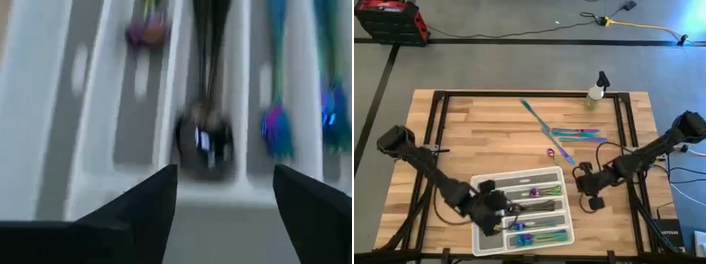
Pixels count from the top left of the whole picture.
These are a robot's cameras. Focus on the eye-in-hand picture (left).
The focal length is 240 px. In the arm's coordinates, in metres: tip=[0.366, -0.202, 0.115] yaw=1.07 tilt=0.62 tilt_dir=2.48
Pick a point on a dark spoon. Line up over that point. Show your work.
Dark spoon: at (205, 135)
Where the gripper would land: (199, 184)
Error right in the picture ≈ 0.004 m
Error up in the picture ≈ 0.039 m
Picture right, in the arm's axes = (cos(yaw), sin(yaw)) = (cos(1.07), sin(1.07)) = (0.480, 0.877)
Picture up, in the arm's axes = (-sin(yaw), cos(yaw)) = (-0.877, 0.480)
Move = error right × picture right + error up × picture up = 0.004 × (0.480, 0.877) + 0.039 × (-0.877, 0.480) = (-0.032, 0.022) m
Goal = tip + move = (0.366, -0.202) + (-0.032, 0.022) = (0.334, -0.180) m
Distance to move = √((-0.032)² + 0.022²) = 0.039 m
Already lined up (within 0.02 m)? 0.039 ≥ 0.02, so no
